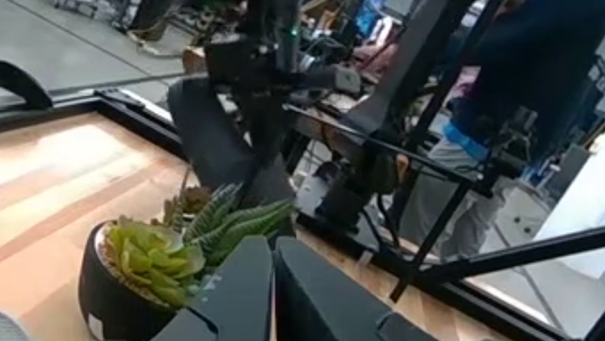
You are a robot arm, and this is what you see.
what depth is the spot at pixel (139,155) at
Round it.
Depth: 0.70 metres.

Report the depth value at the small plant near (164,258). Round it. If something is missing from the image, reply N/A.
The depth is 0.35 metres.

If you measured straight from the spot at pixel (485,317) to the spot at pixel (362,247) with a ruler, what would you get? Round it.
~0.18 metres

